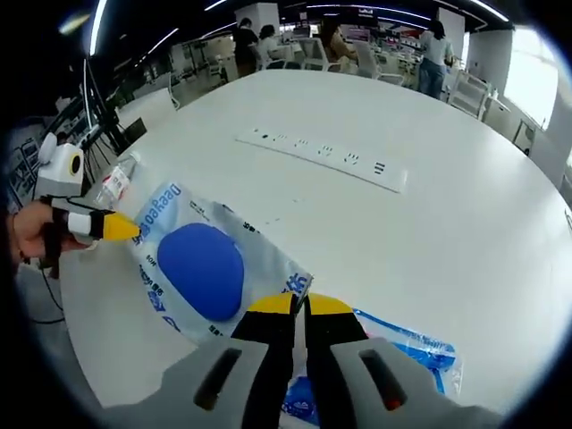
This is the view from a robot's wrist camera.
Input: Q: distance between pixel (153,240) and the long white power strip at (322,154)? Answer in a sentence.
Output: A straight line from pixel (153,240) to the long white power strip at (322,154) would be 25.4 centimetres long.
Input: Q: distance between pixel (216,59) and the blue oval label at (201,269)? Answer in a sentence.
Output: A straight line from pixel (216,59) to the blue oval label at (201,269) would be 475.7 centimetres long.
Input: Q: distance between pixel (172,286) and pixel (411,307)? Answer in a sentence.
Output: A straight line from pixel (172,286) to pixel (411,307) would be 22.9 centimetres long.
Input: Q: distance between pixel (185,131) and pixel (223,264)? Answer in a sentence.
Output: A straight line from pixel (185,131) to pixel (223,264) would be 38.8 centimetres long.
